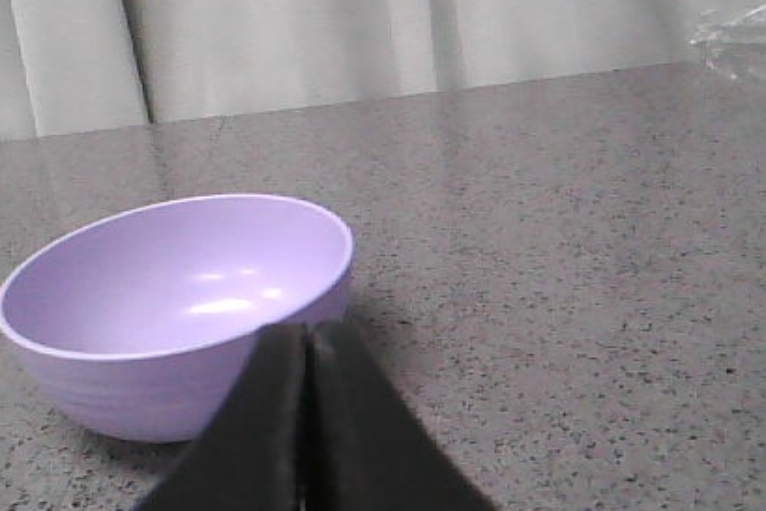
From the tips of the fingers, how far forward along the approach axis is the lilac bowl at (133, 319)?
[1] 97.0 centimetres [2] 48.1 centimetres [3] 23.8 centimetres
[3]
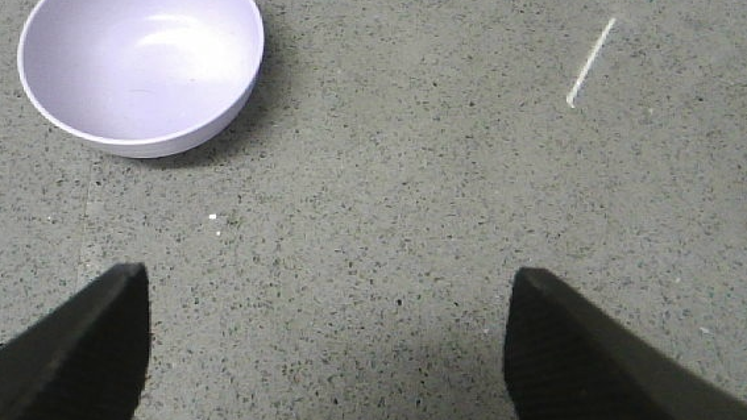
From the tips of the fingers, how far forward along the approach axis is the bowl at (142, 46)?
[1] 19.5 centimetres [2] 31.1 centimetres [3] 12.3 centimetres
[2]
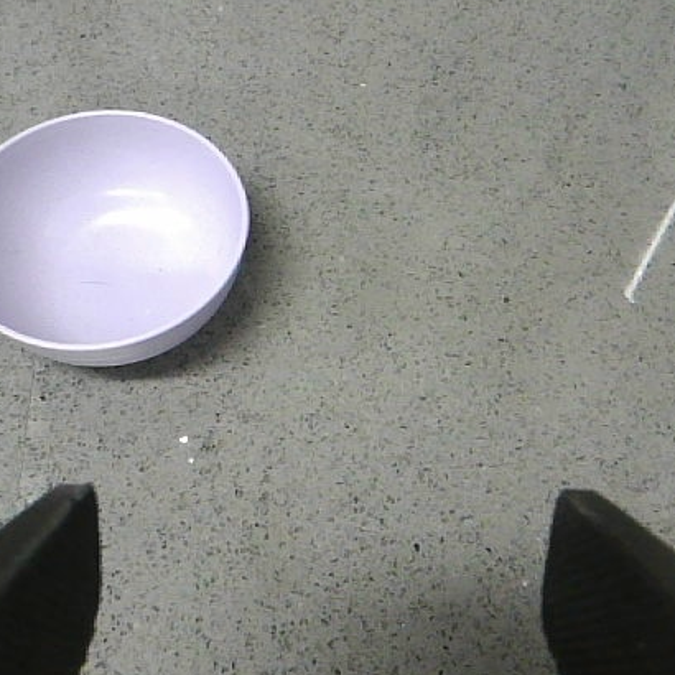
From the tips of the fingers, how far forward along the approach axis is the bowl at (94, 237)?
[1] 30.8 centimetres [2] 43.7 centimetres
[1]
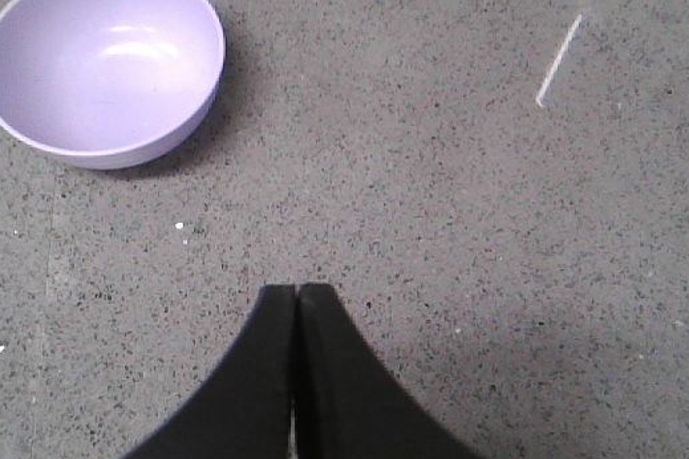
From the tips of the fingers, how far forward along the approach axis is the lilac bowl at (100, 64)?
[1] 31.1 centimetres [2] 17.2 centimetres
[1]
